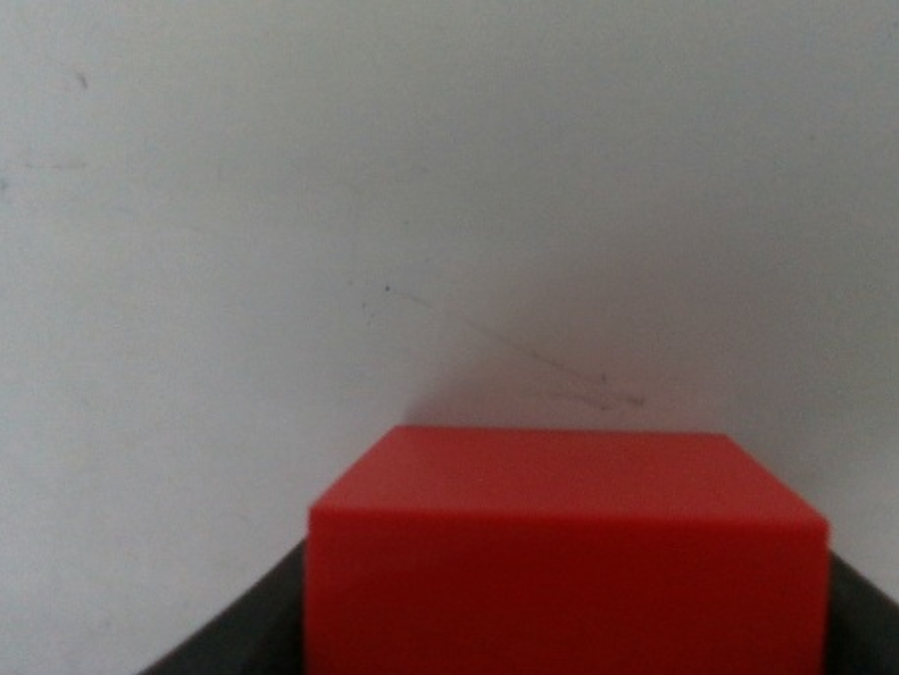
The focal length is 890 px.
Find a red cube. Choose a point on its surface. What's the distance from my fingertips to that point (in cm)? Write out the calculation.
Where the fingertips would meet: pixel (555, 593), depth ≈ 11.9 cm
Red cube: pixel (567, 575), depth ≈ 9.0 cm
Forward = object depth − fingertip depth = 9.0 − 11.9 = -2.9 cm
Right of the fingertips ≈ 0.0 cm
Down from the fingertips ≈ -1.0 cm
Straight-line distance = √(forward² + right² + down²) = √((-2.9)² + 0.0² + (-1.0)²) = 3.1 cm
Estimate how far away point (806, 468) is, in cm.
13.8
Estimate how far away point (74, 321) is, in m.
0.138
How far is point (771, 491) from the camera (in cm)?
10.4
